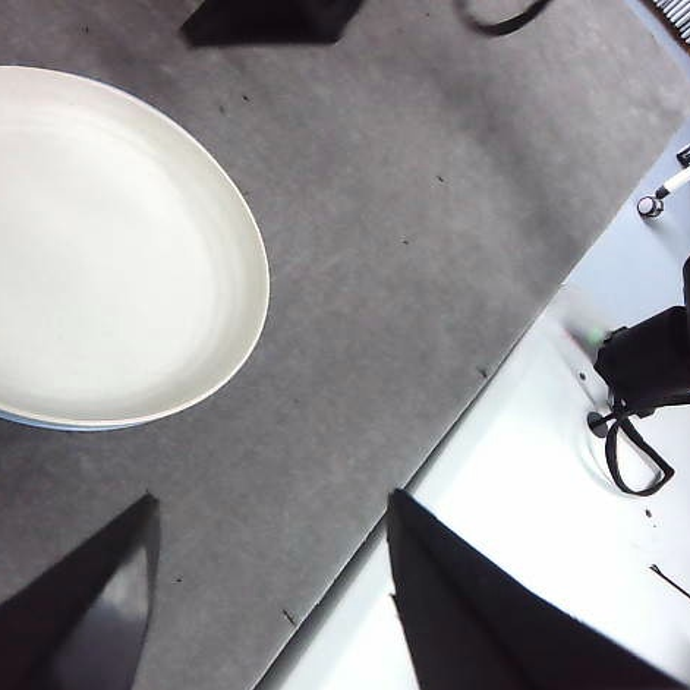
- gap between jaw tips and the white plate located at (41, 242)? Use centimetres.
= 26.2
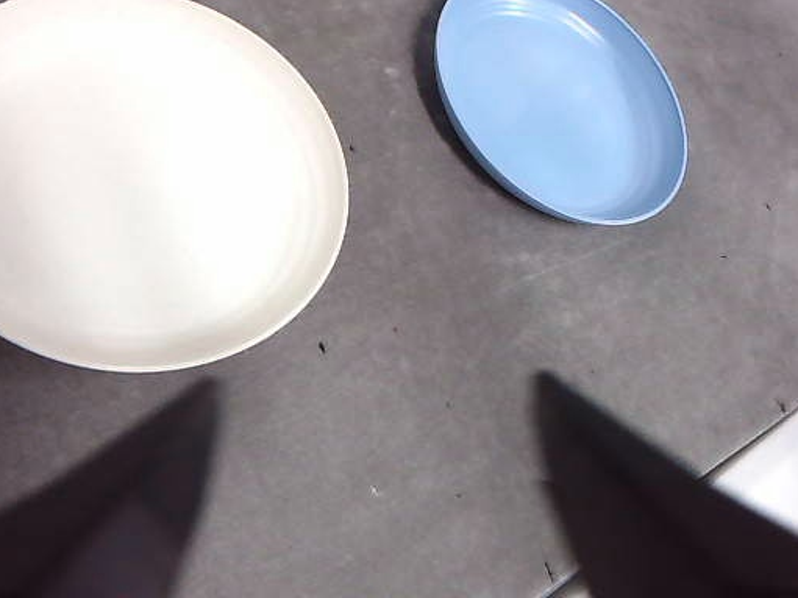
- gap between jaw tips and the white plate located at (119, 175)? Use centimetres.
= 26.5
